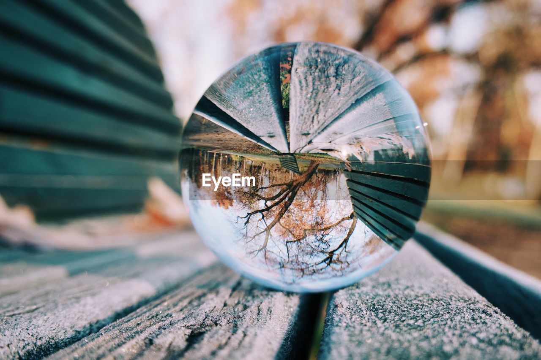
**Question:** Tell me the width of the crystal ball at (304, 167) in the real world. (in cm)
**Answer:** 8.0 cm.

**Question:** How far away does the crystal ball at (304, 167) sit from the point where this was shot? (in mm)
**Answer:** 96 mm.

